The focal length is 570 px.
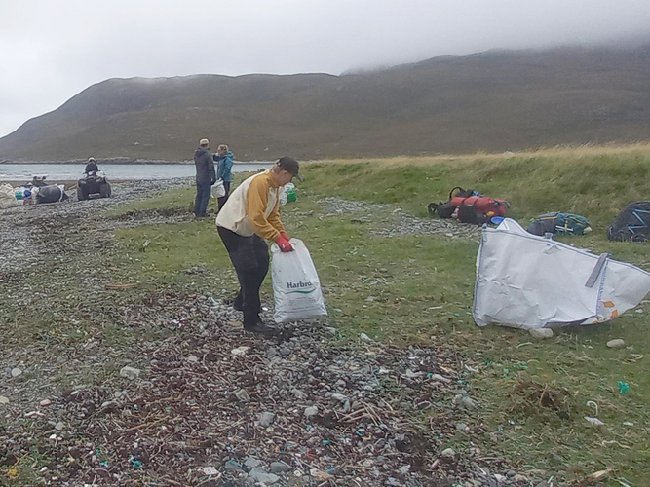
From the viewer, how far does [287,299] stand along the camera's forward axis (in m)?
5.90

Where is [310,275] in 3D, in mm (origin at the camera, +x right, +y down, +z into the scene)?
(-152, 330, 5935)

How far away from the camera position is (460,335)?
6.10 meters

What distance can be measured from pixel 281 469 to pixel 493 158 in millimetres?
17300

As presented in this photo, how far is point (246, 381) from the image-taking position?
199 inches

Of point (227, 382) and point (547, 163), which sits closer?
point (227, 382)

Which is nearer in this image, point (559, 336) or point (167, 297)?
point (559, 336)

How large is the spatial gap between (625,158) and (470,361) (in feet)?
38.5

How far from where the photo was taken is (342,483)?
3601 millimetres

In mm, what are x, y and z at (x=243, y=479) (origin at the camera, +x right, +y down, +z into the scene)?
(-518, 1495, 3612)

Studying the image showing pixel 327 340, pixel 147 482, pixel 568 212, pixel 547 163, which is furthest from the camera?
pixel 547 163

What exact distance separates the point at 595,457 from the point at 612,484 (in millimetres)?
293

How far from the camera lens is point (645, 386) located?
4.85m

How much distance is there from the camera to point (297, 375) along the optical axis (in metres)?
5.16

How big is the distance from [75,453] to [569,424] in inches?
139

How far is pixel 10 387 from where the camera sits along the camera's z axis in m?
4.97

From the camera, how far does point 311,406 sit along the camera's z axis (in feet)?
15.1

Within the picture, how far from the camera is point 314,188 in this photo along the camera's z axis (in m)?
21.8

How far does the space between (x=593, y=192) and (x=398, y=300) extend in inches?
334

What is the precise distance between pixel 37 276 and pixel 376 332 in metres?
6.07

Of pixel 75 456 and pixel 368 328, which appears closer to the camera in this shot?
pixel 75 456

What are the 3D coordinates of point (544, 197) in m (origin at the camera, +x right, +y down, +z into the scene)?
(5.48, -1.16, 14.20)

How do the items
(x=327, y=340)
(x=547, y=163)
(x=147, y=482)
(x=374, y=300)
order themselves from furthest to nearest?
(x=547, y=163), (x=374, y=300), (x=327, y=340), (x=147, y=482)
